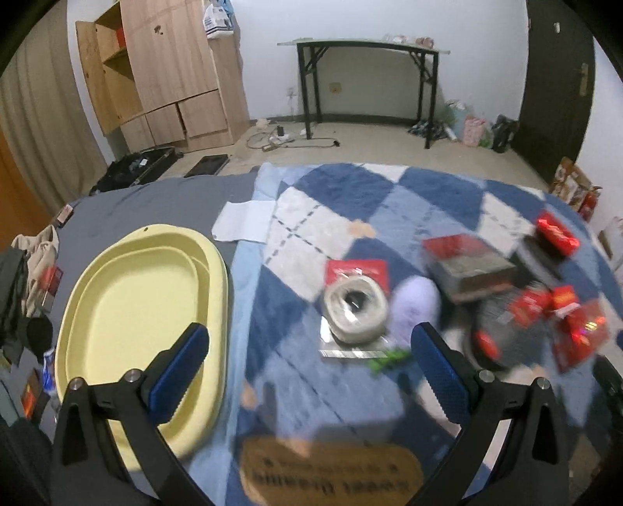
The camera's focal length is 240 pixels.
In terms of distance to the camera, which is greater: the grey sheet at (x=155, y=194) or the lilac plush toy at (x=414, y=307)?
The grey sheet.
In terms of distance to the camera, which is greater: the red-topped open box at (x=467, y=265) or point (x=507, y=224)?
Point (x=507, y=224).
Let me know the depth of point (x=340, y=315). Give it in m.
Roughly 0.158 m.
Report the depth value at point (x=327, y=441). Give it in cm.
Roughly 14.6 cm.
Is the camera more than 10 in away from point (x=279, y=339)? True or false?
False.
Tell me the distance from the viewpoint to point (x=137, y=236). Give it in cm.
Roughly 26.1 cm.
